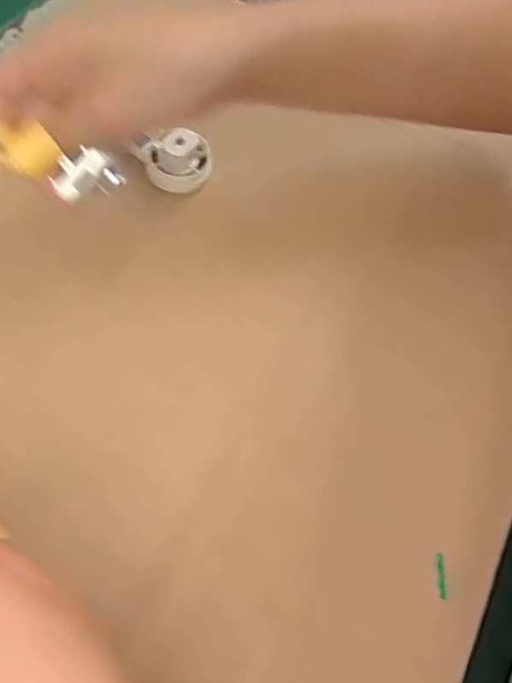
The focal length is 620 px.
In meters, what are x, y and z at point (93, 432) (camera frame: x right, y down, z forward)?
(-0.092, 0.049, 0.353)

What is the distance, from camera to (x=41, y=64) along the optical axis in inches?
9.46

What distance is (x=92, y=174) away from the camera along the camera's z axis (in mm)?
236

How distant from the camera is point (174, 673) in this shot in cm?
31.5

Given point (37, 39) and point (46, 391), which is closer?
point (37, 39)

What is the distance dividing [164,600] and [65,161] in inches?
8.81

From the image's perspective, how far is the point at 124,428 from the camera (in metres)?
0.36

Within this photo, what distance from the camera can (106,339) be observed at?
1.179ft

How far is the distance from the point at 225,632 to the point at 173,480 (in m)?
0.08

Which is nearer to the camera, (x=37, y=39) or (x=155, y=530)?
(x=37, y=39)

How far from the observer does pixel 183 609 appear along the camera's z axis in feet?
1.10

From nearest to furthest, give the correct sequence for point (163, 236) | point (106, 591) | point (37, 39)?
point (37, 39)
point (106, 591)
point (163, 236)

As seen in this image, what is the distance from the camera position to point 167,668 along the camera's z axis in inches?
12.36

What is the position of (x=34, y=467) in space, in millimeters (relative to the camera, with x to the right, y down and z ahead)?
(-120, 66, 341)

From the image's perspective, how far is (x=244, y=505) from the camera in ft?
1.18

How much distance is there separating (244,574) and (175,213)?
203mm

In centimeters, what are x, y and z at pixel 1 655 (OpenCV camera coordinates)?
(-7.5, 8.9, 19.3)

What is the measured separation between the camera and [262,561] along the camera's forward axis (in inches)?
13.77

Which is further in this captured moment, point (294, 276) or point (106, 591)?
point (294, 276)

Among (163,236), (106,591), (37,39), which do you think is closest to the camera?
(37,39)

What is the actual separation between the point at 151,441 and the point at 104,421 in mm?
29

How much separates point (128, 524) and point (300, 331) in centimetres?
14.6
